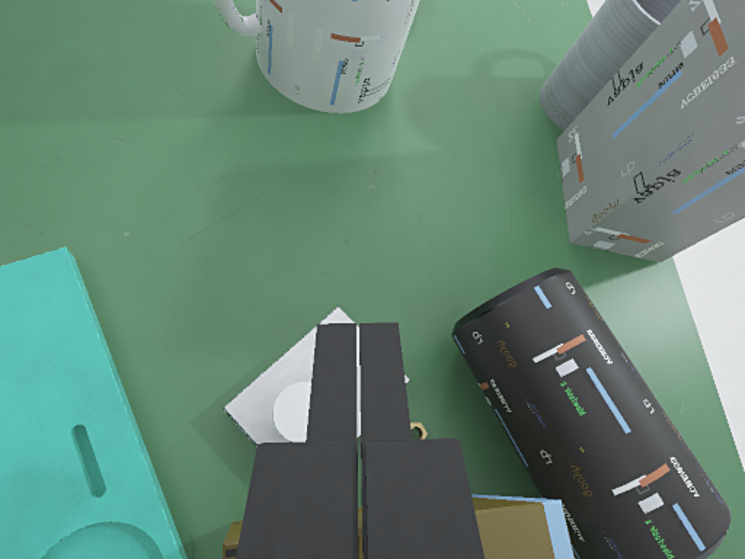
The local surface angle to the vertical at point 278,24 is 0°.
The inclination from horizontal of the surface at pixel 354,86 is 90°.
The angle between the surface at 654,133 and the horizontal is 90°.
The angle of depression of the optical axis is 62°.
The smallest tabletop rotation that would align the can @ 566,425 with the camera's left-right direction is 63°.
